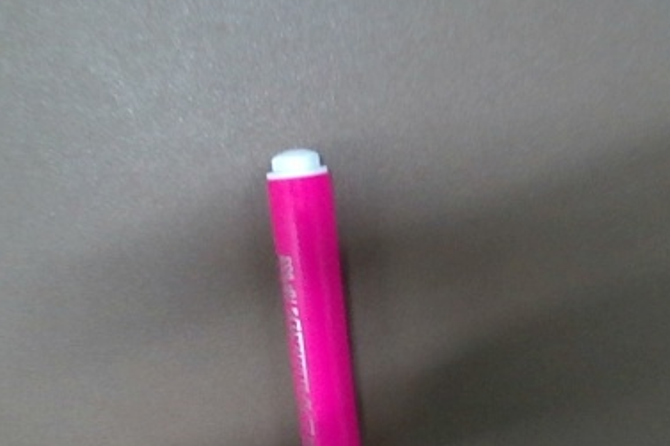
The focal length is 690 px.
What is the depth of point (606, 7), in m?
0.160
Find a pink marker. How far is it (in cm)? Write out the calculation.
Location: (301, 199)
Endpoints: (296, 394), (352, 387)
Span in pixels = sqrt((352 - 296)^2 + (394 - 387)^2) = 56 px
Real span: about 1.4 cm
Distance from the camera = focal length * real span / span in pixels = 690 * 1.4 / 56 = 17.2 cm
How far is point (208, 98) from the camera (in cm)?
16.5
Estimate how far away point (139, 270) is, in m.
0.175
